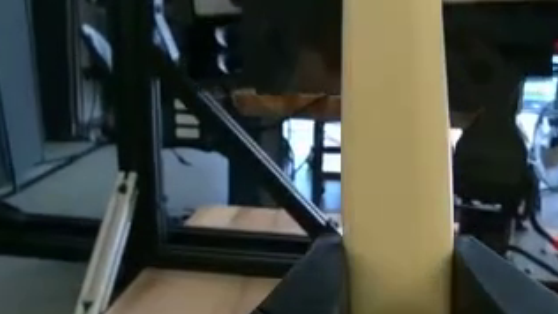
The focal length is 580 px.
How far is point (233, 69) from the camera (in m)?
0.185
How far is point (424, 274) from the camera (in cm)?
9.6
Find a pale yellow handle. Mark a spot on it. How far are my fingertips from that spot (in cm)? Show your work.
Where the fingertips would meet: at (408, 266), depth: about 10.9 cm
Pale yellow handle: at (396, 103), depth: about 9.7 cm
Ahead = object depth - fingertip depth = 9.7 - 10.9 = -1.2 cm
Right of the fingertips: about -0.3 cm
Down from the fingertips: about -3.0 cm
Total distance = sqrt(ahead^2 + right^2 + down^2) = sqrt((-1.2)^2 + (-0.3)^2 + (-3.0)^2) = 3.2 cm
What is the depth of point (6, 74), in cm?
302.5
